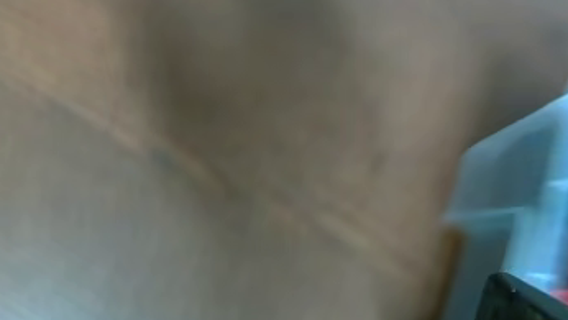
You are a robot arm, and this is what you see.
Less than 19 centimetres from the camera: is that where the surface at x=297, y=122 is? No.
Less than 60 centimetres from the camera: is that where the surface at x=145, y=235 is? Yes.
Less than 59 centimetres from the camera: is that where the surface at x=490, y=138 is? Yes.
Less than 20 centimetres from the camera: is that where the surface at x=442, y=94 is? No.
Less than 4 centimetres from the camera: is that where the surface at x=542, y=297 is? No.
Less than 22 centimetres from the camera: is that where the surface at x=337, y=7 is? No.
